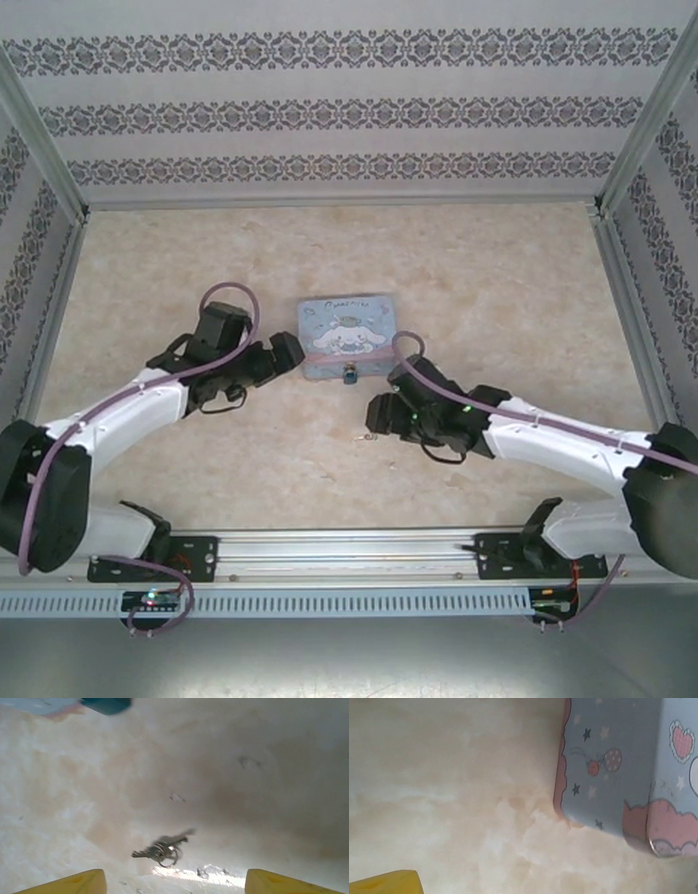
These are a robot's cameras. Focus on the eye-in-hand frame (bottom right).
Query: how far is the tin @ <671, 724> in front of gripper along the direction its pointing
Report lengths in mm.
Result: The forward offset of the tin @ <671, 724> from the gripper's fingertips along the tool axis is 50mm.
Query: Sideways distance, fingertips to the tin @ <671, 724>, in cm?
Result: The arm's lateral step to align the jaws with the tin @ <671, 724> is 4.1cm to the right.
